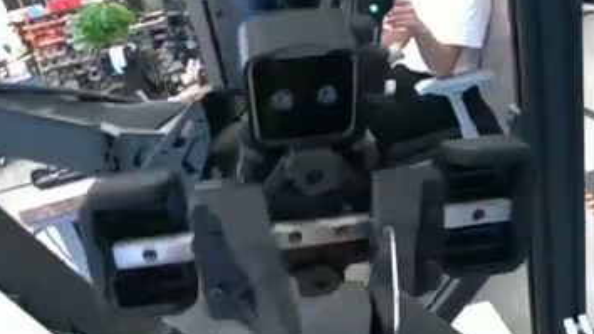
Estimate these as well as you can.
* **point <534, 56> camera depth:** 36 cm
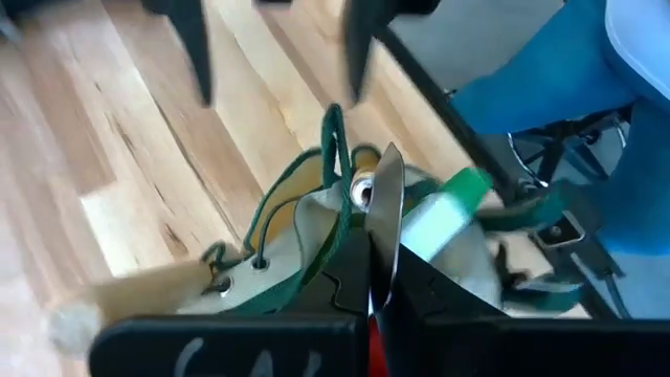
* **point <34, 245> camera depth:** 26 cm
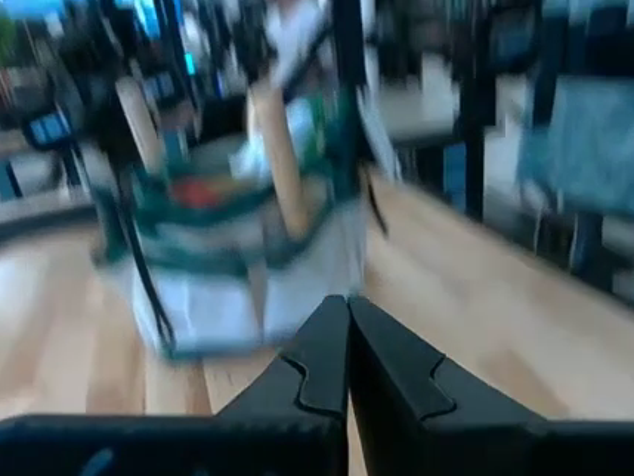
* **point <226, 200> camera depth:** 31 cm
